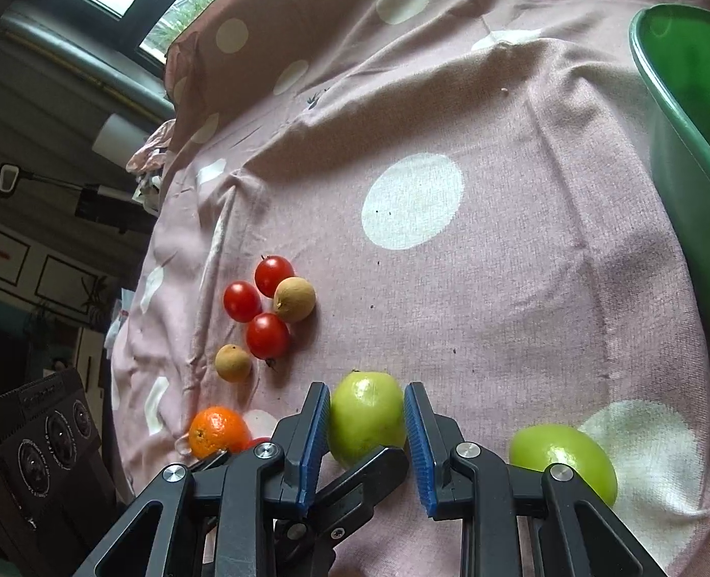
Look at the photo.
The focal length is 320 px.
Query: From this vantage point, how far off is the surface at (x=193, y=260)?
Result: 307 millimeters
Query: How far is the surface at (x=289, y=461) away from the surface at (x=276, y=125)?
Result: 356 millimeters
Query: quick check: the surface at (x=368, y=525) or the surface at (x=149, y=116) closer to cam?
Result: the surface at (x=368, y=525)
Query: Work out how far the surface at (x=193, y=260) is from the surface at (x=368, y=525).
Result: 299 millimeters
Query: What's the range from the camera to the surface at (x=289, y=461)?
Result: 71 millimeters
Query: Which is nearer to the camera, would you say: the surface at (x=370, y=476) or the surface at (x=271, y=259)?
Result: the surface at (x=370, y=476)
